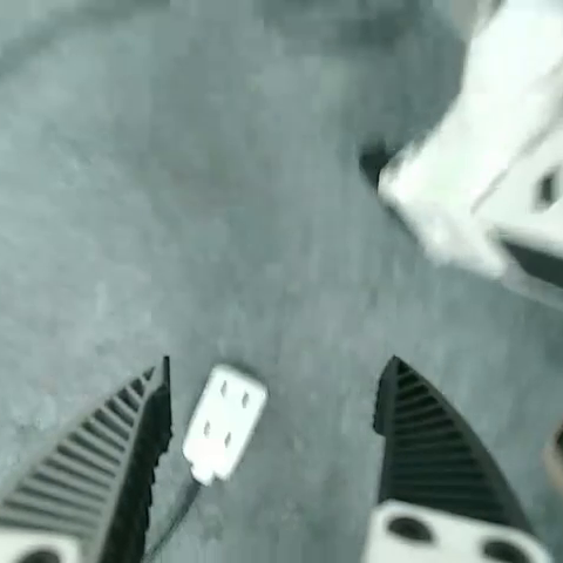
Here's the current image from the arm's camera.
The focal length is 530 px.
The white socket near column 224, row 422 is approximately 34 mm in width.
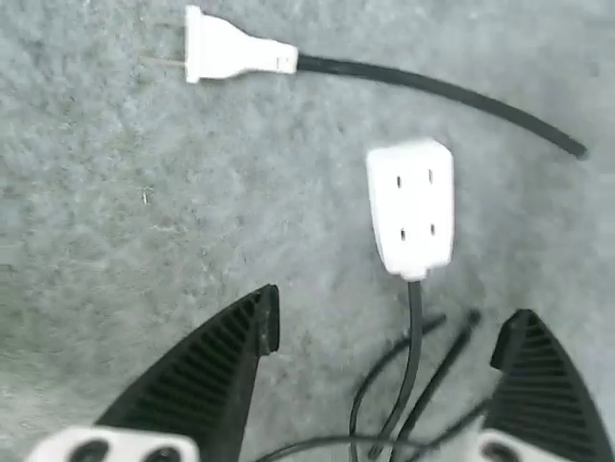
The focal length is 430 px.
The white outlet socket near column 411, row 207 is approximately 36 mm in width.
